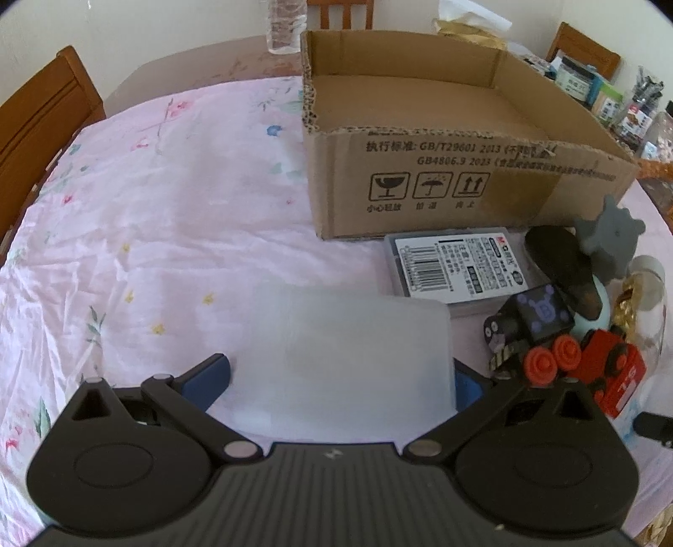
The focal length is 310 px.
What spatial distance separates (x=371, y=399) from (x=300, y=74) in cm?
38.2

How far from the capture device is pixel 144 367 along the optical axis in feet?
0.468

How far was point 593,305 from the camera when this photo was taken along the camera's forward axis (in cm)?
12.2

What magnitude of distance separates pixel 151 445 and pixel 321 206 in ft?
0.444

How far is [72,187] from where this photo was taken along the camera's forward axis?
0.747 feet

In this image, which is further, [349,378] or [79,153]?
[79,153]

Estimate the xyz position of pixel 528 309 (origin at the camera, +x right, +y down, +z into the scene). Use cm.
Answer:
(9.8, 1.3, 13.6)

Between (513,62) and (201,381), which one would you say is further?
(513,62)

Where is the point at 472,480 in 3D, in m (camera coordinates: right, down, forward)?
(0.026, 0.038, 0.046)

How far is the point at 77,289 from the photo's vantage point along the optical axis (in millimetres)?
165

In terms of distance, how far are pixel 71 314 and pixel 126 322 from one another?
0.053 metres

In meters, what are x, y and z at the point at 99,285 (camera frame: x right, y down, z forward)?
(-0.157, 0.002, 0.167)

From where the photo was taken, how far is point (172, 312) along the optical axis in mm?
161

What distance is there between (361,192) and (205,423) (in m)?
0.126

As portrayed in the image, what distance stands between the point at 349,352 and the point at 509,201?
133mm

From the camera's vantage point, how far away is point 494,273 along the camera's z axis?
16.7 cm

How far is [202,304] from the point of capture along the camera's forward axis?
165mm

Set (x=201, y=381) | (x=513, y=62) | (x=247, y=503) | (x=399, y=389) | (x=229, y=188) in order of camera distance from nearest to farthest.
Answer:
(x=247, y=503) < (x=201, y=381) < (x=399, y=389) < (x=229, y=188) < (x=513, y=62)

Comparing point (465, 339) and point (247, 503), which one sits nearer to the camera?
point (247, 503)

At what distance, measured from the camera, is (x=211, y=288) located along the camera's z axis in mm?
170

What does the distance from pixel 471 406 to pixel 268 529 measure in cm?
6.1

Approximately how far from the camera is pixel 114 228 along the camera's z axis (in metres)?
0.193

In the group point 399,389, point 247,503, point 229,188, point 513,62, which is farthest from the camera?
point 513,62
